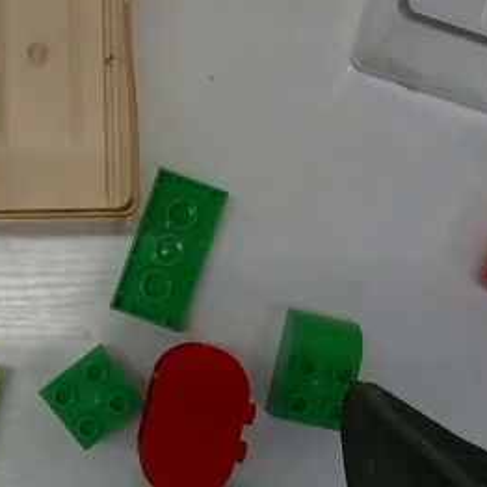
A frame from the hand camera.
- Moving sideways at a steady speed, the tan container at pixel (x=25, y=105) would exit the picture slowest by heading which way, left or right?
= right
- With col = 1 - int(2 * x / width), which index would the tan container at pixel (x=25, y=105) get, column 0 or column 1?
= column 1
